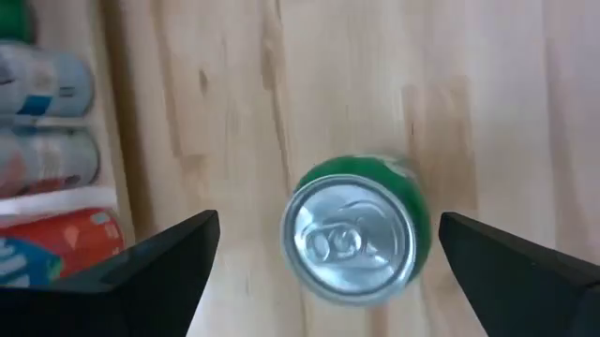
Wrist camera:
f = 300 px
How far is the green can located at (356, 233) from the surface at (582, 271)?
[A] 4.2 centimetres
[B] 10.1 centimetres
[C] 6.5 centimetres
[C] 6.5 centimetres
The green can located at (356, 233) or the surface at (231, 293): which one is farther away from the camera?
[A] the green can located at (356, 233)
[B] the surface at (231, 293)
[B] the surface at (231, 293)
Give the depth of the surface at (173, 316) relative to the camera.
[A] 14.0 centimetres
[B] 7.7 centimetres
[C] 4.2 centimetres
[B] 7.7 centimetres
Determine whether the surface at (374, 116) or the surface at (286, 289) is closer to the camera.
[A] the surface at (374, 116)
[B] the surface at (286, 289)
[A] the surface at (374, 116)
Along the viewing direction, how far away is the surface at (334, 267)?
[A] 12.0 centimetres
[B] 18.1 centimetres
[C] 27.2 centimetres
[A] 12.0 centimetres
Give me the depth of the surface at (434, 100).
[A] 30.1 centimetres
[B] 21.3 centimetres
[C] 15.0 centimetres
[B] 21.3 centimetres
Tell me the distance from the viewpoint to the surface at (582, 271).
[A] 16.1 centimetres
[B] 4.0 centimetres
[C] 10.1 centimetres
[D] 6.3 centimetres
[D] 6.3 centimetres
